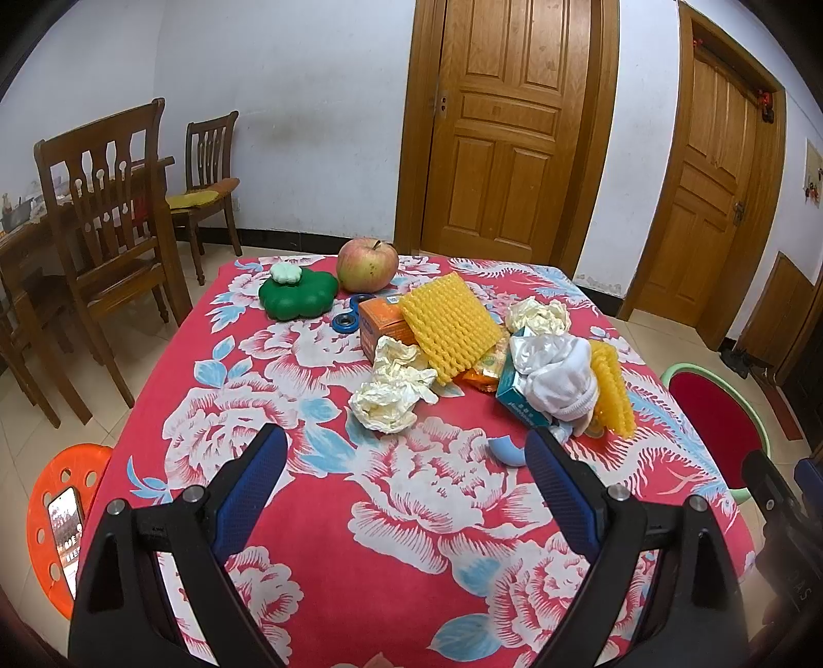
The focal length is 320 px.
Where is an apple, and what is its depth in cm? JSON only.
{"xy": [367, 263], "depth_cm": 34.5}
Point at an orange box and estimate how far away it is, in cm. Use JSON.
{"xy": [381, 316], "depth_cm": 25.8}
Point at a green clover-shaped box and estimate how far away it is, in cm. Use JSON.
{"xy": [309, 298], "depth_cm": 33.0}
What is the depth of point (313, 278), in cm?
36.1
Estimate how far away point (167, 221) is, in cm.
92.6
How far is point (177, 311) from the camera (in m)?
0.92
